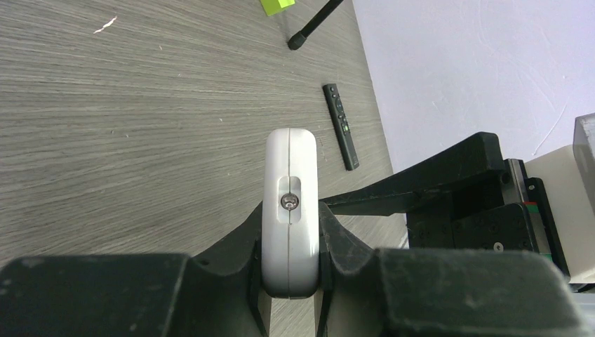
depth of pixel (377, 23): 78 centimeters
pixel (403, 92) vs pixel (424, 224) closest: Pixel (424, 224)
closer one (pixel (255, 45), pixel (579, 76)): Pixel (255, 45)
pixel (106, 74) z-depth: 20 centimeters
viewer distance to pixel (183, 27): 27 centimeters
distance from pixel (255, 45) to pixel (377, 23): 54 centimeters
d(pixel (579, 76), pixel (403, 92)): 35 centimeters
